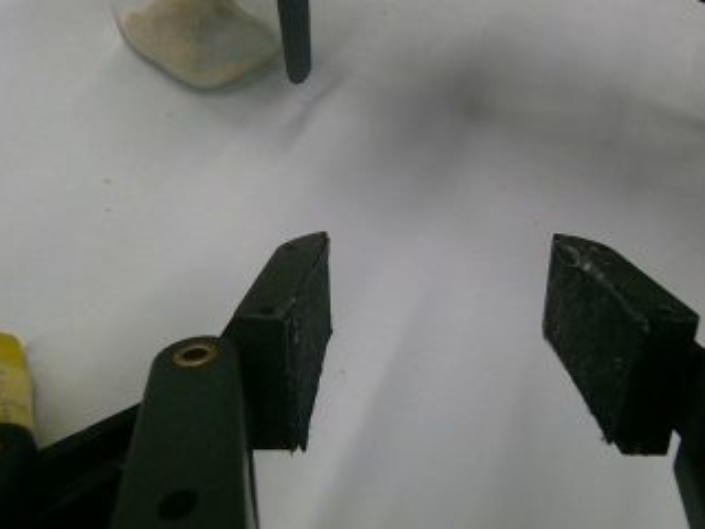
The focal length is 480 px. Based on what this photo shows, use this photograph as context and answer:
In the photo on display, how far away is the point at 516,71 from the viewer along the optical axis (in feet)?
0.973

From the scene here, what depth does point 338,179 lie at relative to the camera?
9.31 inches

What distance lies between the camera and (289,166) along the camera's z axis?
237 mm

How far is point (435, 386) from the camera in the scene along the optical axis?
0.622 feet

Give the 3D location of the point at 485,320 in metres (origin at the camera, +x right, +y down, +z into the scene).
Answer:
(0.059, 0.025, 0.207)

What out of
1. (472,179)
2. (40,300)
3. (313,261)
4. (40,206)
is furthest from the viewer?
(472,179)

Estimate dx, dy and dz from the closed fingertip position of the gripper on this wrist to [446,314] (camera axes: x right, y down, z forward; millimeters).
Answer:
(22, 20, 96)

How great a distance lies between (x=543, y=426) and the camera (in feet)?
0.611

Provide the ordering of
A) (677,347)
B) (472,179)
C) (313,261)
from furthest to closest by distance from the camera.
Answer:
(472,179) > (313,261) > (677,347)

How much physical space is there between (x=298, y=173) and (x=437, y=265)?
0.081 metres

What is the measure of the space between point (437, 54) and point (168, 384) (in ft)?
0.933

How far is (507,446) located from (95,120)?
237 mm

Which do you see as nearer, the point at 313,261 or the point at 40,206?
the point at 313,261

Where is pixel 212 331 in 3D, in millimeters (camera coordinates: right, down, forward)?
(-54, 26, 192)

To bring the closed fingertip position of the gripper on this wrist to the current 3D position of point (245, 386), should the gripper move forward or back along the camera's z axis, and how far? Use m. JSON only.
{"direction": "back", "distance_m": 0.034}

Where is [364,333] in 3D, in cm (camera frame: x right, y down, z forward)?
(0.5, 2.9, 19.7)

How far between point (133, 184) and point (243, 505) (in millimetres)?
203

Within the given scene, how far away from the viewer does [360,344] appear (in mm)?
195

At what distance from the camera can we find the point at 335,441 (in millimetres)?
175

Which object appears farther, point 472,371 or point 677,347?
point 472,371

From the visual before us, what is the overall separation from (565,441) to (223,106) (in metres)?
0.225

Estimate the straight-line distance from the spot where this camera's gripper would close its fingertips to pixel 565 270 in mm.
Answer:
29

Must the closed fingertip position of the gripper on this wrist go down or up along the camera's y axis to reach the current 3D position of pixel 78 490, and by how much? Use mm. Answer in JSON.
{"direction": "down", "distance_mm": 28}

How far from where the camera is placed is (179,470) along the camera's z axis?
5.3 centimetres

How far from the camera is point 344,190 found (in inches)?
9.21

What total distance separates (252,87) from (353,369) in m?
0.164

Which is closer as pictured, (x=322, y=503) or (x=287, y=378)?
(x=287, y=378)
